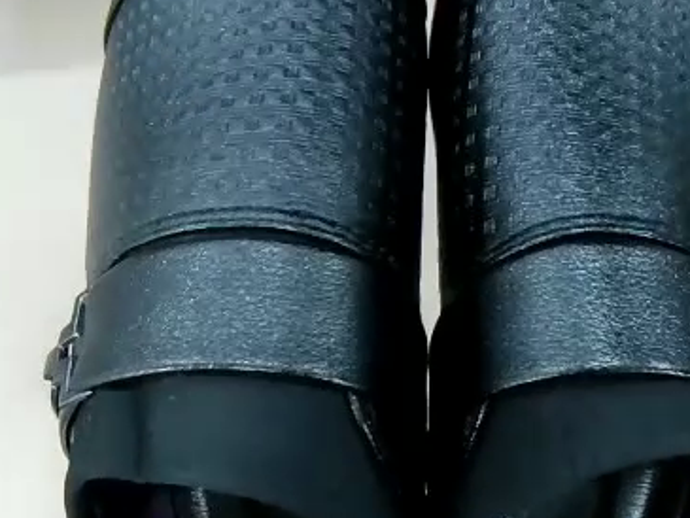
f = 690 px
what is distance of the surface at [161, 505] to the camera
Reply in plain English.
In camera coordinates, the surface at [161, 505] has a depth of 0.125 m.
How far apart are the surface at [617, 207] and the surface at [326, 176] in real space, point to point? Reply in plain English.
Between the surface at [617, 207] and the surface at [326, 176], the distance is 0.051 m.
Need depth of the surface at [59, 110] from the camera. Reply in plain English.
The distance between the camera and the surface at [59, 110] comes out to 0.326 m.
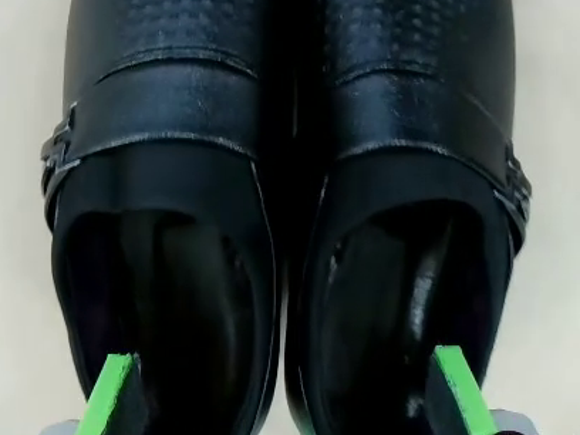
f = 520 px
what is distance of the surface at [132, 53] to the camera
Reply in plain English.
In camera coordinates, the surface at [132, 53] has a depth of 0.132 m.
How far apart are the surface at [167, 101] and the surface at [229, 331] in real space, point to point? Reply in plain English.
Between the surface at [167, 101] and the surface at [229, 331], the distance is 0.064 m.
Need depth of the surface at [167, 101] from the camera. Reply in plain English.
The distance between the camera and the surface at [167, 101] comes out to 0.123 m.
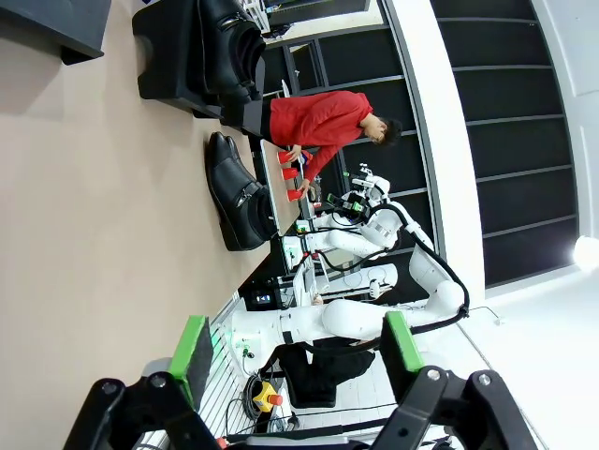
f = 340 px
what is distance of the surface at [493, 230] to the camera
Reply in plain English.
In camera coordinates, the surface at [493, 230] has a depth of 4.514 m.
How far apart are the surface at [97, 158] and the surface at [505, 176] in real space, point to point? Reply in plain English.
Between the surface at [97, 158] and the surface at [505, 176], the distance is 5.190 m.
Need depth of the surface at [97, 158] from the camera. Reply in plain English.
The distance between the camera and the surface at [97, 158] comes out to 0.342 m.
